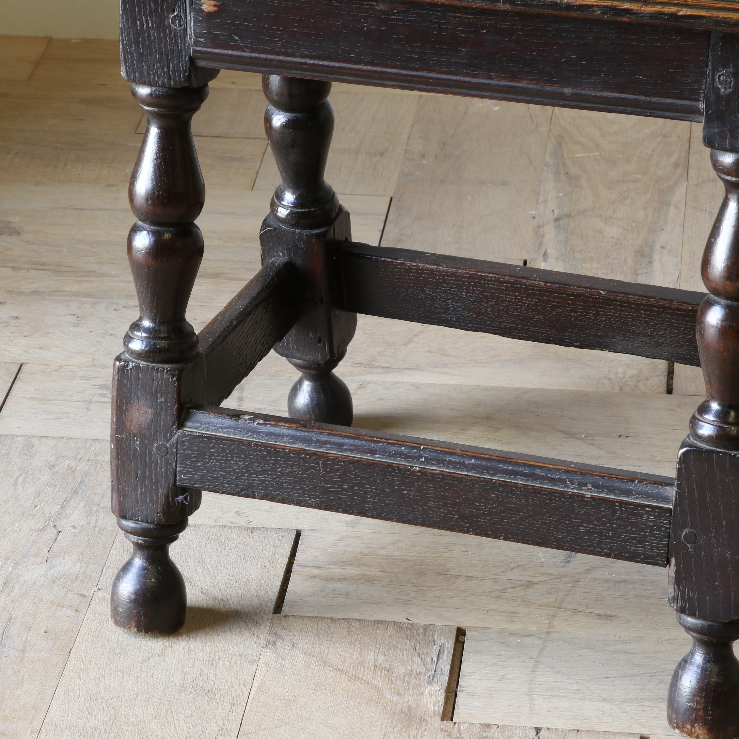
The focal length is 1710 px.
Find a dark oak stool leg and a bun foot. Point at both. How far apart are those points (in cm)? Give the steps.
Dark oak stool leg: pixel (155, 361), depth ≈ 111.4 cm
Bun foot: pixel (148, 581), depth ≈ 115.7 cm
Gap across the image ≈ 15.0 cm
Depth gap = 115.7 - 111.4 = 4.3 cm
Total distance = √(gap across the image² + depth gap²) = √(15.0² + 4.3²) = 15.6 cm
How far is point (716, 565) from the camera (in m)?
1.058
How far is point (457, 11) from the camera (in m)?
0.976
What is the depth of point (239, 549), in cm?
125.5
